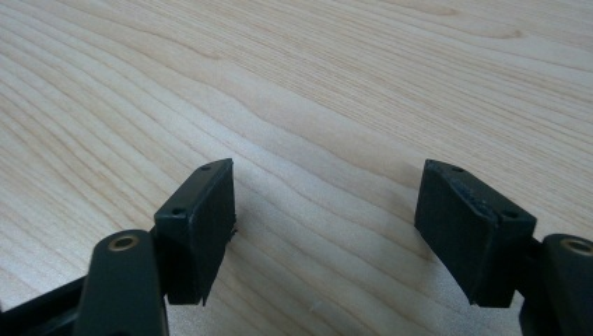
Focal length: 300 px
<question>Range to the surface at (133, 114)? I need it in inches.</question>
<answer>5.2</answer>
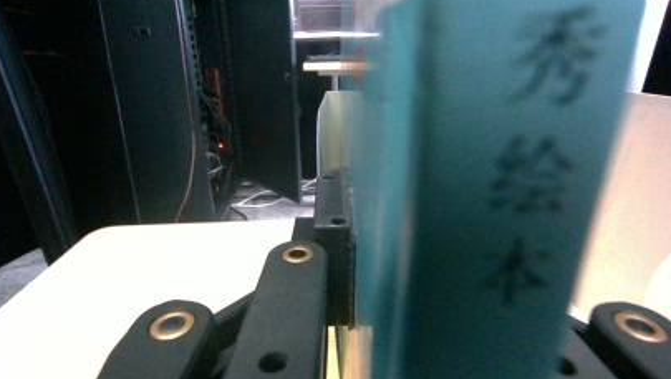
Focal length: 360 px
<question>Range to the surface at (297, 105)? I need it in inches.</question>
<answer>61.3</answer>
